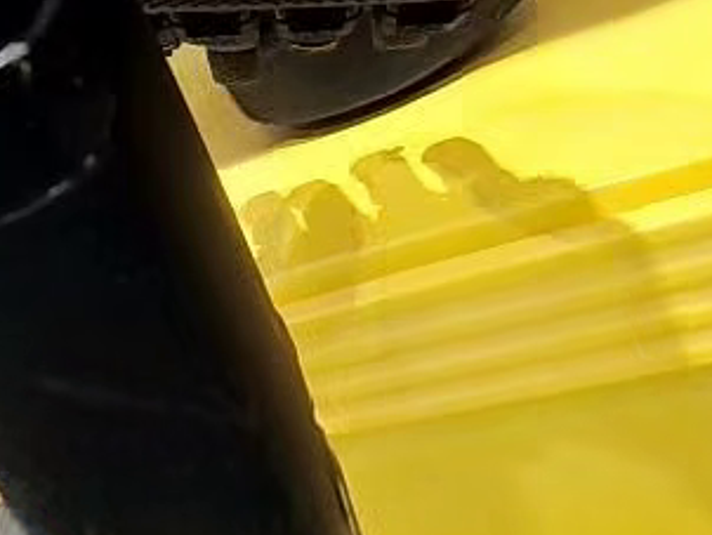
Tell me the distance from the viewpoint to the spot at (152, 427). Use centimeters. No need to be exact. Don't use digits.
Answer:
Six centimetres
What's the camera depth reading for the spot at (50, 517) (centimeters)? No need to be exact. Don't use digits.
Answer:
Seven centimetres
Please determine how far apart the spot at (64, 187) and the spot at (307, 22) are. Use centimeters. No need to be exact. Don't use digits.
Answer:
Six centimetres
Camera-wise, the spot at (350, 192) or the spot at (64, 529), which is closer?
Answer:
The spot at (64, 529)
please estimate depth for the spot at (163, 298)
Use centimeters. No need to be exact. Don't use digits.
Answer:
Six centimetres
What's the depth of the spot at (64, 187) in this frame (centimeters)? No need to be exact. Don't use digits.
Answer:
Five centimetres
Report the depth value at the spot at (307, 22). Use centimeters. No need to be exact. Don't use digits.
Answer:
Ten centimetres
Estimate the real-world distance between the spot at (350, 192) and the spot at (152, 427). Use centimeters. No need to be exact. Don't use digits.
Answer:
Fifteen centimetres
